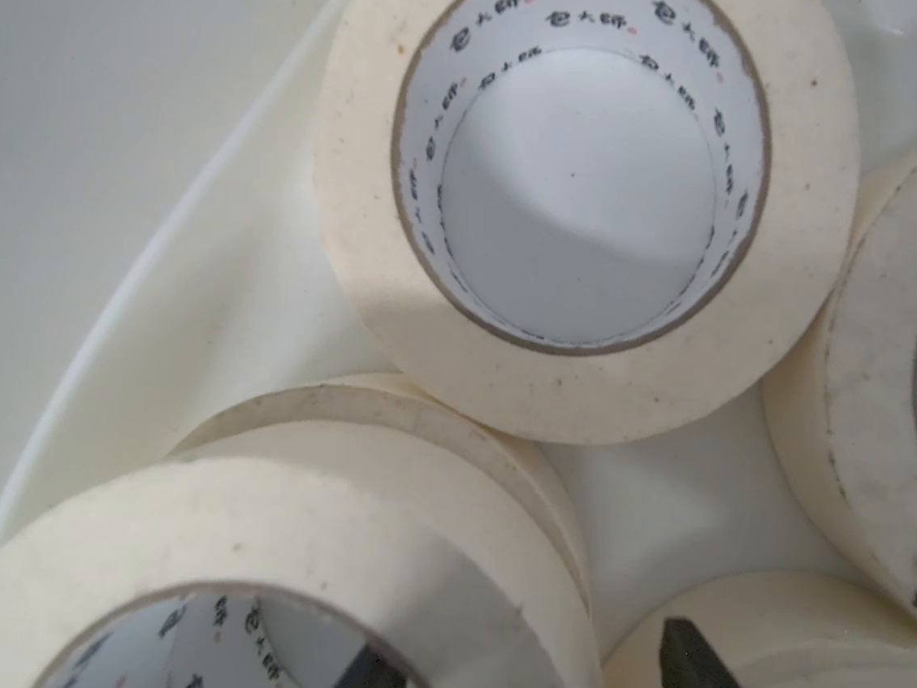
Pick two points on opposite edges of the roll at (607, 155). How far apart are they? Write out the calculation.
Physical size ≈ 11.8 cm
Edges: (315, 155), (857, 155)
Size in pixels = 857 - 315 = 542 px
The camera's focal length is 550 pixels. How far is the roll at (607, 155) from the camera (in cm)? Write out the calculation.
Distance = focal length · physical size / size in pixels = 550 · 11.8 / 542 = 12.0 cm
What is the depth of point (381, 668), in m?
0.082
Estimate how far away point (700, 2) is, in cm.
12.0
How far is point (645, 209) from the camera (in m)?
0.153
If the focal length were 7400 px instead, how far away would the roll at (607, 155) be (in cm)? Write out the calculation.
Distance = focal length · physical size / size in pixels = 7400 · 11.8 / 542 = 161.1 cm
